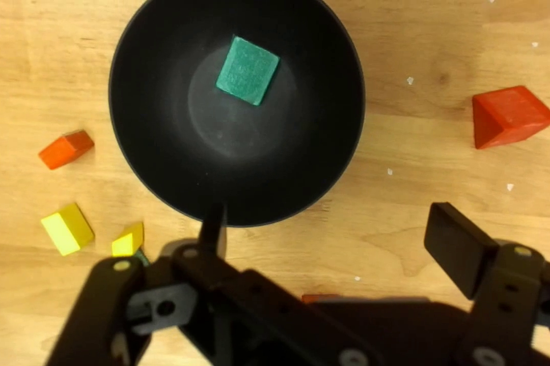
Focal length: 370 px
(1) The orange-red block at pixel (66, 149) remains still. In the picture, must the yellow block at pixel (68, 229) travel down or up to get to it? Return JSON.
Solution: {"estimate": "up"}
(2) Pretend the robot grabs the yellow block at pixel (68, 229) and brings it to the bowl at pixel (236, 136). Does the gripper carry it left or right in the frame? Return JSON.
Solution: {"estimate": "right"}
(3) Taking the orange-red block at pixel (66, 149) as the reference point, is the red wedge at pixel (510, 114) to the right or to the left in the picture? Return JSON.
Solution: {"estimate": "right"}
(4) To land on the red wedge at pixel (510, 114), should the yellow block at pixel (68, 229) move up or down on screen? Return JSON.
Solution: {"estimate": "up"}
